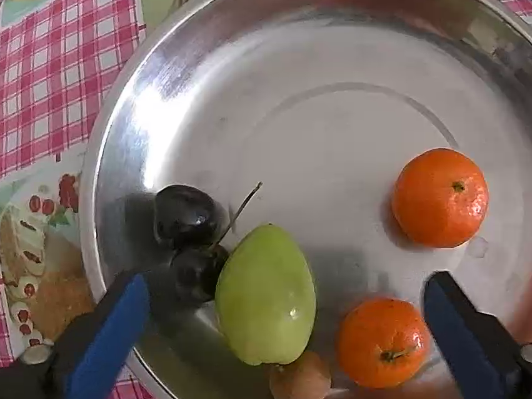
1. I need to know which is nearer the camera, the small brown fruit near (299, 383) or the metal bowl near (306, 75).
It's the small brown fruit.
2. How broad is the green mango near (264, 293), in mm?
Roughly 37 mm.
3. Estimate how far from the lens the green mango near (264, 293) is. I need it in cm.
Its depth is about 13 cm.
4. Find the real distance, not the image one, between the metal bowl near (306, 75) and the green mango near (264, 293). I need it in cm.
Estimated: 11 cm.
